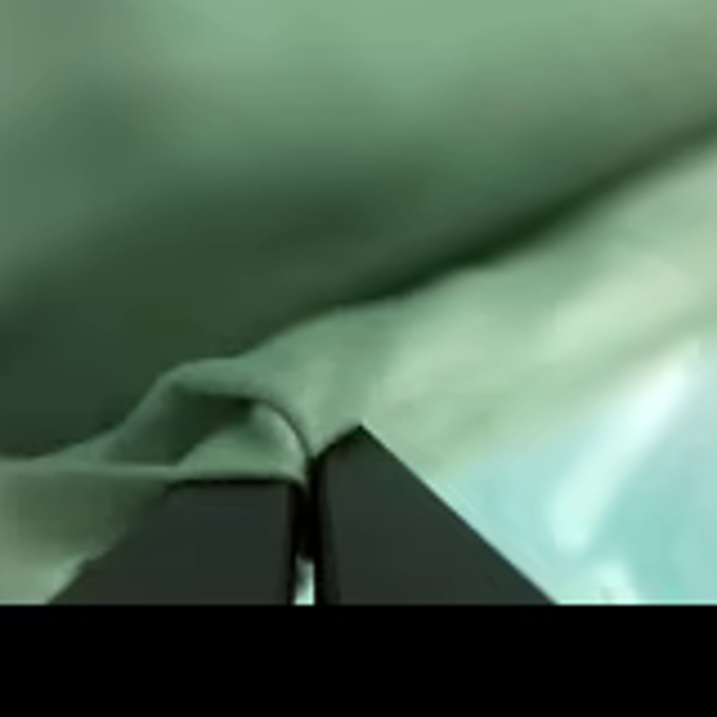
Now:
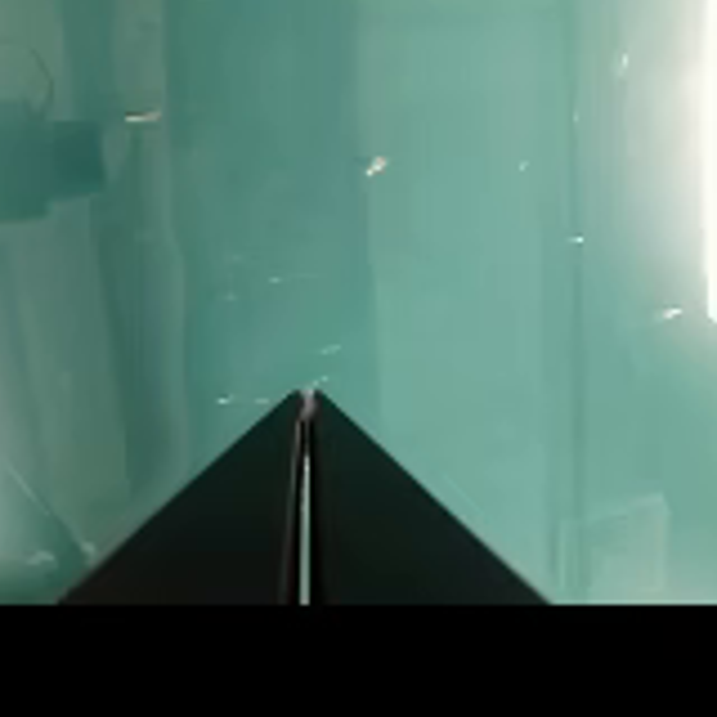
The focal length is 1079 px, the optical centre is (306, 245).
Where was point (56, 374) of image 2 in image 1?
out of view
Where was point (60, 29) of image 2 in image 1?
out of view
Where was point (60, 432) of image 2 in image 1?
out of view
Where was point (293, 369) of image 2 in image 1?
out of view
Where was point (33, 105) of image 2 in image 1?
out of view
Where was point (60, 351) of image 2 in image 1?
out of view
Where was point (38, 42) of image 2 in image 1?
out of view
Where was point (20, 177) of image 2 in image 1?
out of view
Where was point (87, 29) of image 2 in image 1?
out of view
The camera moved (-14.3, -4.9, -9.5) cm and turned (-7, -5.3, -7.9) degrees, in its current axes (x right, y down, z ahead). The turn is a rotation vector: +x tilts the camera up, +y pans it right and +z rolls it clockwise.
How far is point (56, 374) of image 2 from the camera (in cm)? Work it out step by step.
In image 1: out of view, so can't triangulate
Depth by eye ≈ 33.1 cm
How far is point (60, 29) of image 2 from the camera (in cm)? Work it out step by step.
In image 1: out of view, so can't triangulate
Depth by eye ≈ 30.9 cm
